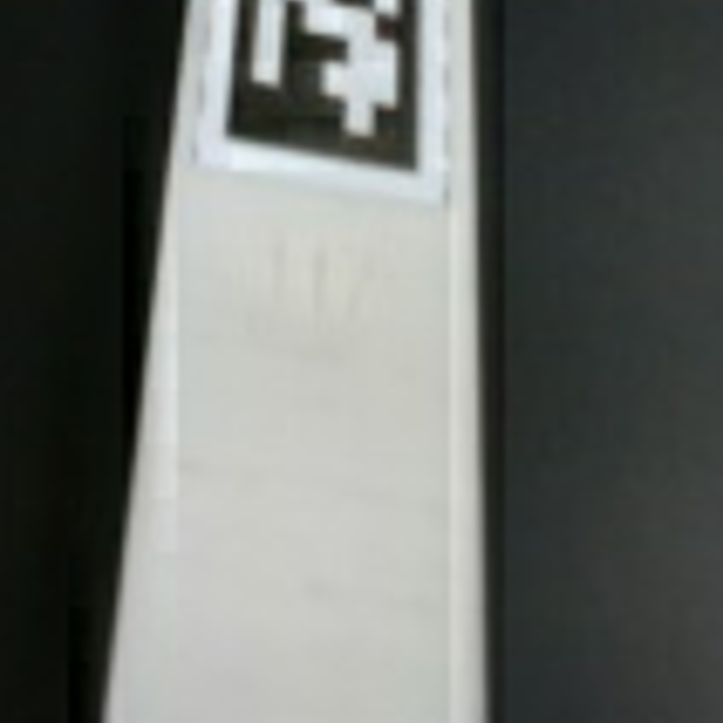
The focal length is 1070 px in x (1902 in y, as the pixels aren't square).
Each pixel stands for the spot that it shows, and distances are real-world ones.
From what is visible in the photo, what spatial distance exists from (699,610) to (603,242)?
1.21 inches

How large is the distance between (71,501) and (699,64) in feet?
0.312

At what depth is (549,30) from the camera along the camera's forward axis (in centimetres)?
15.8

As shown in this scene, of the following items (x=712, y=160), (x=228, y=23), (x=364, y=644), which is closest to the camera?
(x=364, y=644)

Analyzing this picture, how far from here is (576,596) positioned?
0.128m

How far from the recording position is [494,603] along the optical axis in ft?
0.417

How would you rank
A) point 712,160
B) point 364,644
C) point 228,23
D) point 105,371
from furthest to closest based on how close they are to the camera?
point 712,160 → point 105,371 → point 228,23 → point 364,644

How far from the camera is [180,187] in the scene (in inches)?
3.89

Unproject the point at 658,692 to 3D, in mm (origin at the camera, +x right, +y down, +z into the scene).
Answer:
(33, 21, 125)

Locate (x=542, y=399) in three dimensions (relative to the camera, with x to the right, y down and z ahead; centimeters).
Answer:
(2.2, 0.3, 13.6)

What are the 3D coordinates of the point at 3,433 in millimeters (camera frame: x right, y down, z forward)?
(-43, 5, 127)

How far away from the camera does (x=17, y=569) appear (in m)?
0.122

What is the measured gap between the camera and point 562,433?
0.135 m

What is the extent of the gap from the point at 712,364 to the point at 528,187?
27 mm

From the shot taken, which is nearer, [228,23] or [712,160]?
[228,23]

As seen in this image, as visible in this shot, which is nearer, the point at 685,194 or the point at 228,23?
the point at 228,23

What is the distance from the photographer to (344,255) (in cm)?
9.7

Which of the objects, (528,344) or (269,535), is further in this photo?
(528,344)

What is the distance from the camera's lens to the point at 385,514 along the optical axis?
8.8 cm

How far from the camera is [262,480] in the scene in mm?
88

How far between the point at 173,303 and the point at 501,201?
6.4 centimetres

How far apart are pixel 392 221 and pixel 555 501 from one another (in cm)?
4.2

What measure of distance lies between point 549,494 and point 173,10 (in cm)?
6.5
